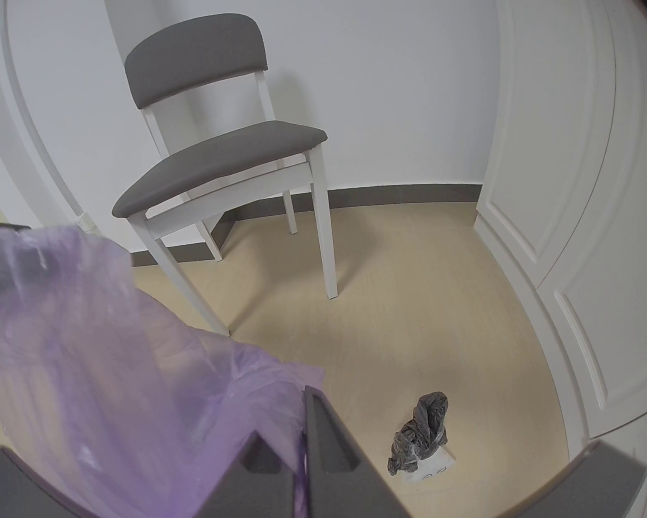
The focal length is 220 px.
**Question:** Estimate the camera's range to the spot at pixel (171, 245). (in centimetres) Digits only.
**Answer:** 77.3

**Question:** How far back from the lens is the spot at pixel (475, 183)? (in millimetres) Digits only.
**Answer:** 870

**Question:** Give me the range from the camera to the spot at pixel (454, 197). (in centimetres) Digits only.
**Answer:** 92.5

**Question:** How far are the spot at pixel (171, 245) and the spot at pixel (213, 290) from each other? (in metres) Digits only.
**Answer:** 0.308

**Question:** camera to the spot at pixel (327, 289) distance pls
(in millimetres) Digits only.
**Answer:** 605

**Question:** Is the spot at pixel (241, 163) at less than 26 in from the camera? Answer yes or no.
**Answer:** Yes.

